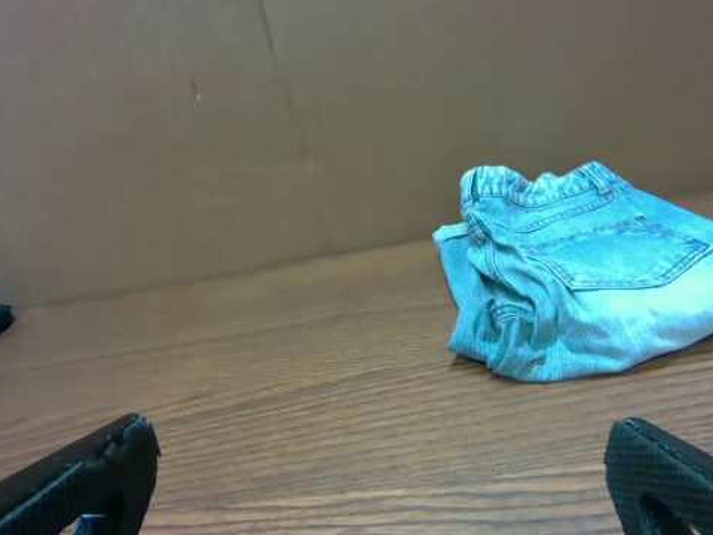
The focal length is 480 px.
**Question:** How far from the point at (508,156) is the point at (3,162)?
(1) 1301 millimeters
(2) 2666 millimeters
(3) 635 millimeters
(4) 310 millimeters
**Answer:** 3

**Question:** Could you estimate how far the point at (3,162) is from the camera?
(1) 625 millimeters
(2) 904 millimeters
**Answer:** 1

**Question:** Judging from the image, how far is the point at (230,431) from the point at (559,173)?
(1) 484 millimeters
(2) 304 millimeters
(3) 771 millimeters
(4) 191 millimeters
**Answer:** 1

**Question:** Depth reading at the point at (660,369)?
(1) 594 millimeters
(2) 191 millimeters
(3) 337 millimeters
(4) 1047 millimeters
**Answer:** 3

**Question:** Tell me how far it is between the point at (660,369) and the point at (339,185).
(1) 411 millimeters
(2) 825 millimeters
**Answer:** 1

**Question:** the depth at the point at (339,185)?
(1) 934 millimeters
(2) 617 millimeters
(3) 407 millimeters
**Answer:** 2

